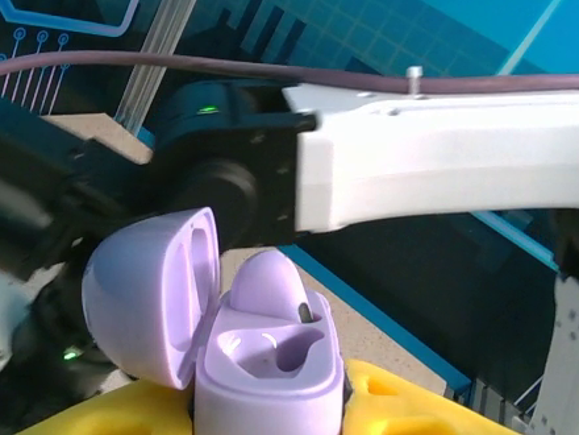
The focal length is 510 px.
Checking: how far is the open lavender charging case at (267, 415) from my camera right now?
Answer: 62 mm
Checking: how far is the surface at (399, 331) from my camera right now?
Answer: 806 mm
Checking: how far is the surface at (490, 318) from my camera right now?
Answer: 760 mm
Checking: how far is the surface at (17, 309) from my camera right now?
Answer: 283 mm
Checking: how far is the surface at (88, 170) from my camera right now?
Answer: 221 mm
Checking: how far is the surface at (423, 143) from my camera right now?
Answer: 225 mm
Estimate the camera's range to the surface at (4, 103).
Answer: 221 mm
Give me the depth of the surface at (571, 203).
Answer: 253 mm
